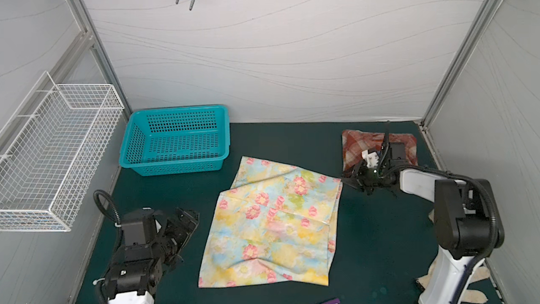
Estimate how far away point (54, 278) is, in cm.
80.6
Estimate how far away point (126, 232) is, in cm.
58.2
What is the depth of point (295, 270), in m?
0.820
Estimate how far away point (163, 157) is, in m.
1.126
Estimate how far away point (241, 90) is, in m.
1.142
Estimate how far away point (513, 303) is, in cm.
86.3
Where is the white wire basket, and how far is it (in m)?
(40, 169), 0.701 m
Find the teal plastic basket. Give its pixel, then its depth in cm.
(192, 139), 118.8 cm
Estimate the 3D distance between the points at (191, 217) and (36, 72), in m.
0.522
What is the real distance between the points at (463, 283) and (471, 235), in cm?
12.4
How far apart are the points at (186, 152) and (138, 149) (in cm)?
16.6
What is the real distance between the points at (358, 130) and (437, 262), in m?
0.654
